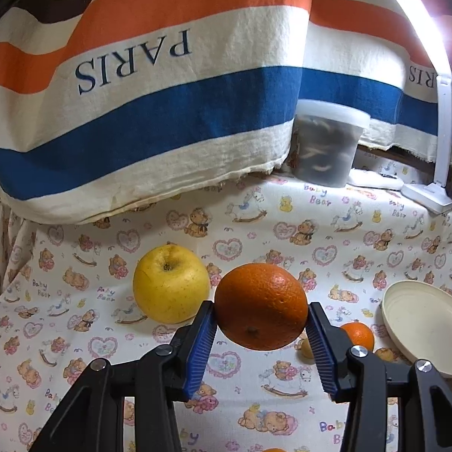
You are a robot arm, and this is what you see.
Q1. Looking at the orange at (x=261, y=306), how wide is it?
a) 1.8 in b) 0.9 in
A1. a

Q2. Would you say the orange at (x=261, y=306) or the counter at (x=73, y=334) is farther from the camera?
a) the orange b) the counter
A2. b

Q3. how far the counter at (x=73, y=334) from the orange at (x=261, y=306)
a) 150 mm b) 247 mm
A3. b

